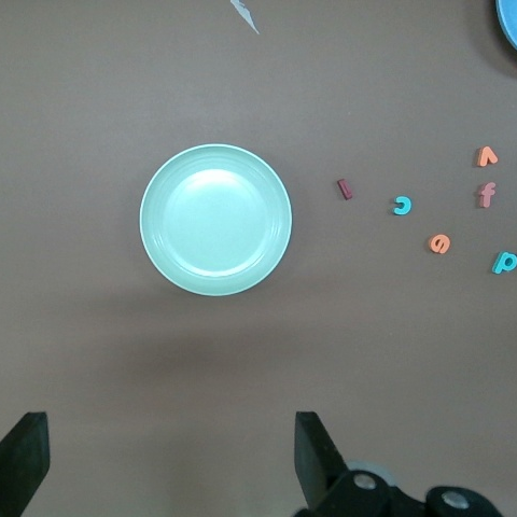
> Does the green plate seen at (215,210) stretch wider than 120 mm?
Yes
